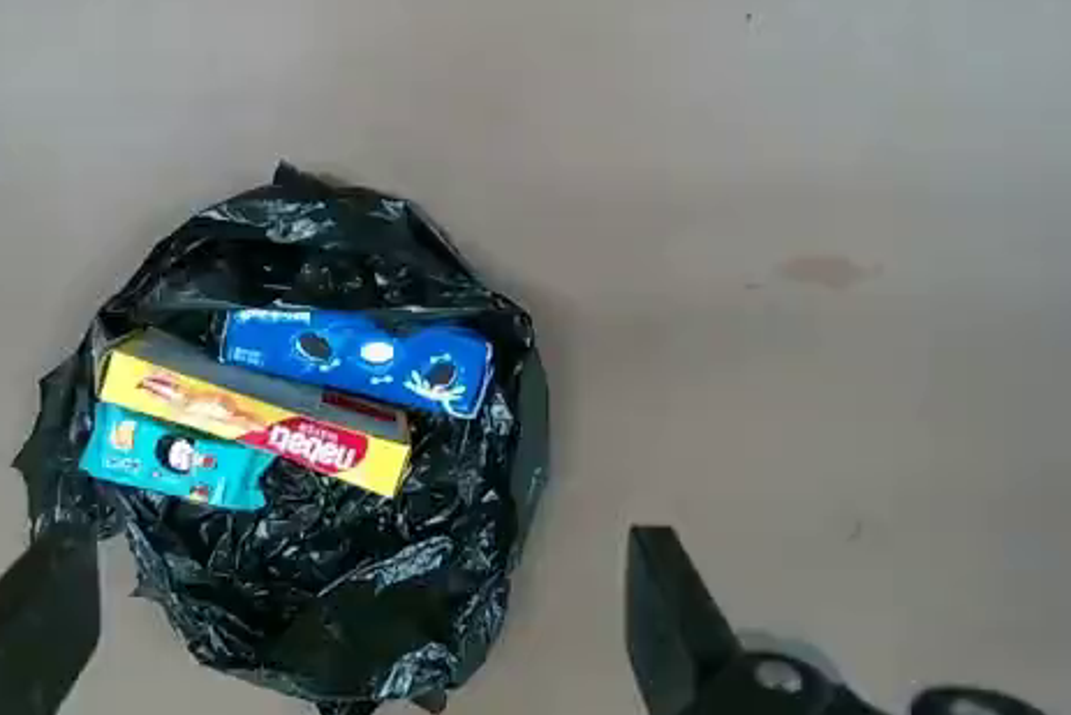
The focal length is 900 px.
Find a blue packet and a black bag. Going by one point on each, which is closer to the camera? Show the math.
Blue packet: at (436, 364), depth ~ 59.6 cm
Black bag: at (336, 595), depth ~ 65.8 cm
Compare the depths: 59.6 < 65.8
Answer: blue packet
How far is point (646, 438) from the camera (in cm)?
67.0
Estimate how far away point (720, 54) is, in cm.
63.0
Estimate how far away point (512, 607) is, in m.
0.688
